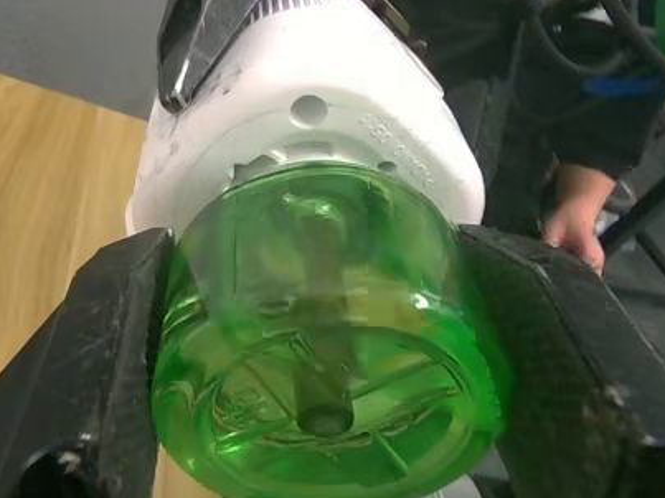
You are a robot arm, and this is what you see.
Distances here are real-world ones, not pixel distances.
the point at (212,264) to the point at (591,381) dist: 4.4 cm.
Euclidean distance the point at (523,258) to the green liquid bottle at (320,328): 2.8 cm.
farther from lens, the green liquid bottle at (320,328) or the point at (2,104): The point at (2,104).
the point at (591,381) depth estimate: 6.5 cm.
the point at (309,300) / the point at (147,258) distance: 2.3 cm.
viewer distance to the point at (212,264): 8.3 cm.
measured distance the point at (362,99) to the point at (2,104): 43.4 cm.
